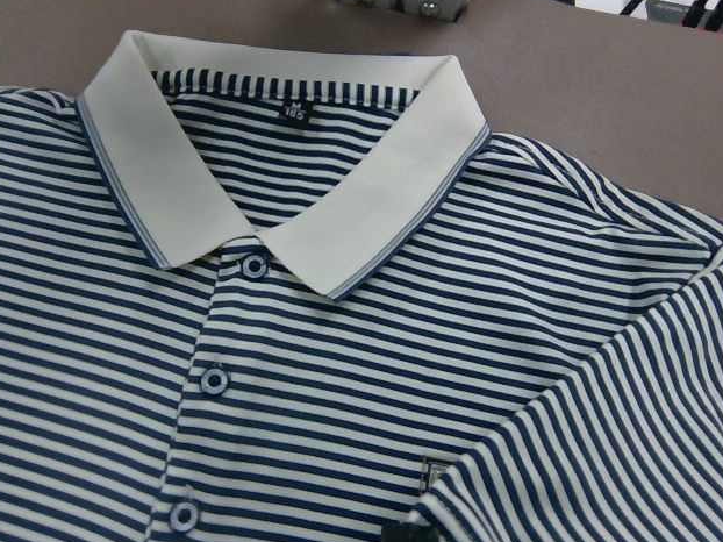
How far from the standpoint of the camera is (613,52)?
0.889 ft

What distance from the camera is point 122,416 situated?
8.21 inches

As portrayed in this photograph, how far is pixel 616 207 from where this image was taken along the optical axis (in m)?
0.243

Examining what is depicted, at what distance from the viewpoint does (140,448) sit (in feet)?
0.673

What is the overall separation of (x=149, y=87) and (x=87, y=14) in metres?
0.064

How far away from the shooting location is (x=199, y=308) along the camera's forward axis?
0.224 meters

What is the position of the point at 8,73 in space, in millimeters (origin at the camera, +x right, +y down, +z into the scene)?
(-169, -95, 257)

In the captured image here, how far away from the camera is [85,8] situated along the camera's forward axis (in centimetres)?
27.0

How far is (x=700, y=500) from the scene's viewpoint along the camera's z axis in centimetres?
20.1

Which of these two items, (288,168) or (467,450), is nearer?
(467,450)

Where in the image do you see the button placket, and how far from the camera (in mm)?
(210,380), 211 mm

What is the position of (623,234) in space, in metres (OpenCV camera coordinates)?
(0.116, -0.016, 0.236)

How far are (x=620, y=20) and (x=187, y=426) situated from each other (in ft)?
0.936

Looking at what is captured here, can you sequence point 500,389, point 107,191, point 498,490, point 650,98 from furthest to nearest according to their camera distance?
point 650,98
point 107,191
point 500,389
point 498,490

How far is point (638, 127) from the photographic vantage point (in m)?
0.258

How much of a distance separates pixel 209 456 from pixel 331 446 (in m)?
0.046

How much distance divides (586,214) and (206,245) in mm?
168

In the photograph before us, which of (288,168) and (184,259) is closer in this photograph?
(184,259)
